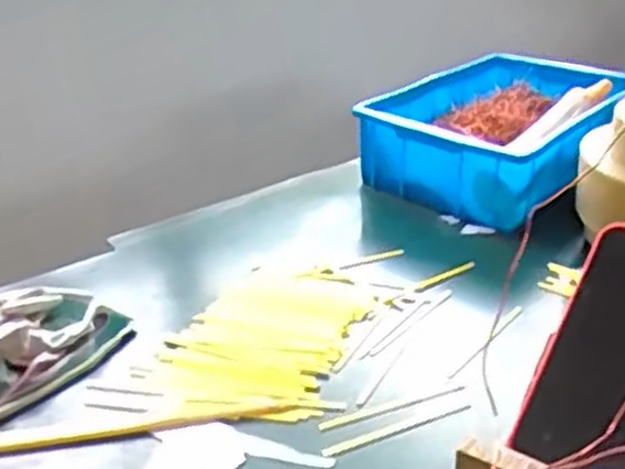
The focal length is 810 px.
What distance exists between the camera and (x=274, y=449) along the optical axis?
1.662 ft

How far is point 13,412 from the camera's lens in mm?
534

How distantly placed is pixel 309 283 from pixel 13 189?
0.908m

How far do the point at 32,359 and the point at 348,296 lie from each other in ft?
0.816

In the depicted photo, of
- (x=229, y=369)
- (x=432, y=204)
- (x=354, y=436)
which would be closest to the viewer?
(x=354, y=436)

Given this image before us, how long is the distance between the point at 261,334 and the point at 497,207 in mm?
277

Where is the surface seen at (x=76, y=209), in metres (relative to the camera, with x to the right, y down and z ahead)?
(-0.447, -0.047, 1.515)

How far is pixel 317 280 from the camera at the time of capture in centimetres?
68.3

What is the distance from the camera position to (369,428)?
0.526 meters

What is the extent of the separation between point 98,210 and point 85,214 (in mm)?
30

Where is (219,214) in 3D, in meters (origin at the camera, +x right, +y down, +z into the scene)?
(-0.094, -0.021, 0.817)

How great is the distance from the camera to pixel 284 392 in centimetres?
54.9

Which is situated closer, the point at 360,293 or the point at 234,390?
the point at 234,390

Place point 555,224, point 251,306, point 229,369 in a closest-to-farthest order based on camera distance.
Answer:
1. point 229,369
2. point 251,306
3. point 555,224

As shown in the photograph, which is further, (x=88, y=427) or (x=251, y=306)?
(x=251, y=306)

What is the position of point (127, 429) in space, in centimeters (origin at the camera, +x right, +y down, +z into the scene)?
(-12.1, 12.8, 52.4)

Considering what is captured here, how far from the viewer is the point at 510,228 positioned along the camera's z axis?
2.502ft

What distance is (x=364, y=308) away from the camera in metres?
0.648

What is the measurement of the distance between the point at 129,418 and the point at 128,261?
0.776 feet

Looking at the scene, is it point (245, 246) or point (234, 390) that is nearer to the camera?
point (234, 390)

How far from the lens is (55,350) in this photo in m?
0.577

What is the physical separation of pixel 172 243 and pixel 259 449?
0.310 metres

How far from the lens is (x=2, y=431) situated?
0.518 metres
